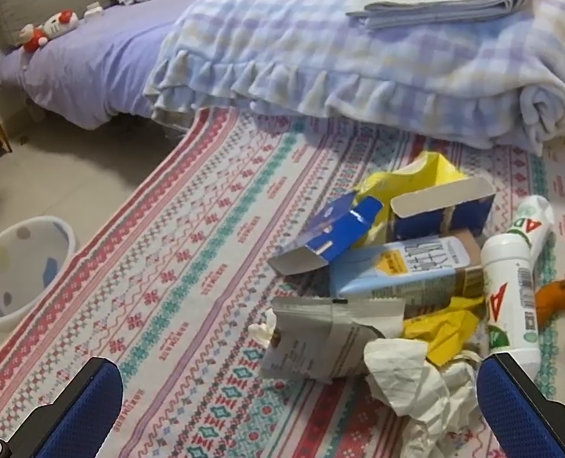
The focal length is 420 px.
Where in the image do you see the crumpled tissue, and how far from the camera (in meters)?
(421, 395), 0.227 meters

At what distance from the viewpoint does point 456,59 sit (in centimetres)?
42.4

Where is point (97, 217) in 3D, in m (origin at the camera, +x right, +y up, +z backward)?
(-0.496, 0.031, -1.060)

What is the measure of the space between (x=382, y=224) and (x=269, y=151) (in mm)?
235

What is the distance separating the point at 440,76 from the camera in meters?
0.434

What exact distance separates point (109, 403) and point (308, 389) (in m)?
0.224

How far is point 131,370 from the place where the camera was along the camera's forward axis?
313 mm

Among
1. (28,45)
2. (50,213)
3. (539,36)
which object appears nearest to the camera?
(539,36)

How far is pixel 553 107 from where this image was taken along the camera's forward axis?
359mm

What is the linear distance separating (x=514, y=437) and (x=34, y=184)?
4.927 ft

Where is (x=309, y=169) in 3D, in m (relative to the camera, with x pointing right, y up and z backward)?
(0.032, 0.071, -0.506)

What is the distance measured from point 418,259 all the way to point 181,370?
205mm

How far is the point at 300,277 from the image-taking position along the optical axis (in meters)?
0.373

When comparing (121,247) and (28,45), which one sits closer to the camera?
(121,247)

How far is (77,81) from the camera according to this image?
1087 mm

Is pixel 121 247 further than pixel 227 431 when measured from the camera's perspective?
Yes

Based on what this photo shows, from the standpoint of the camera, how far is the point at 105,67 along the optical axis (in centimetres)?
97.4

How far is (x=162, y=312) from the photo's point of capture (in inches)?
14.12
